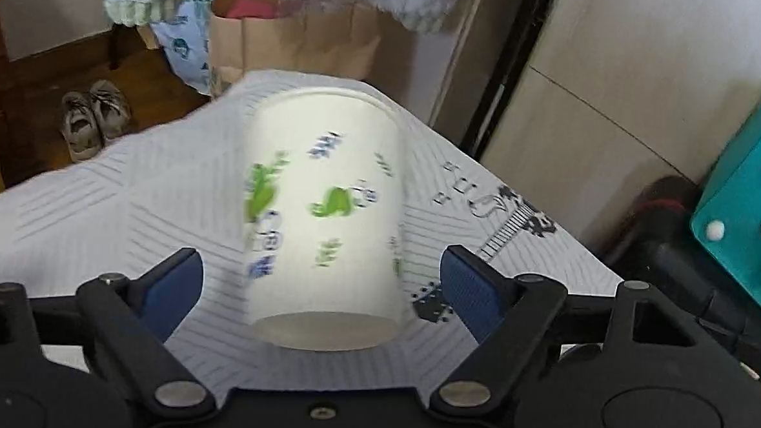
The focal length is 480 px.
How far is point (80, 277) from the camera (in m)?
0.177
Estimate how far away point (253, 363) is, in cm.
16.7
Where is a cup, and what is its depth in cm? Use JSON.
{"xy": [325, 226], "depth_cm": 14.9}
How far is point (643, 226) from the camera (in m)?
0.532
